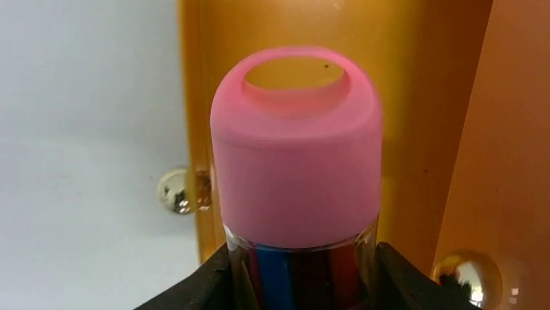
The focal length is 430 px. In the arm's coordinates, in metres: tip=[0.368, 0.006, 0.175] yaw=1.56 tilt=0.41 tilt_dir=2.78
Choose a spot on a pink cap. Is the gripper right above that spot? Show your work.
Pink cap: pixel (297, 152)
Where the gripper would land: (307, 248)
Error right in the image ≈ -0.006 m
Error up in the image ≈ 0.048 m
Image right, in the arm's axes = (cos(yaw), sin(yaw)) = (cos(1.56), sin(1.56)) = (0.011, 1.000)
Image up, in the arm's axes = (-sin(yaw), cos(yaw)) = (-1.000, 0.011)
Move = error right * image right + error up * image up = -0.006 * (0.011, 1.000) + 0.048 * (-1.000, 0.011) = (-0.048, -0.005) m
Target = tip + move = (0.368, 0.006) + (-0.048, -0.005) = (0.320, 0.001) m
Length of the move = sqrt((-0.048)^2 + (-0.005)^2) = 0.048 m
Lined up (within 0.02 m)? 0.048 >= 0.02, so no
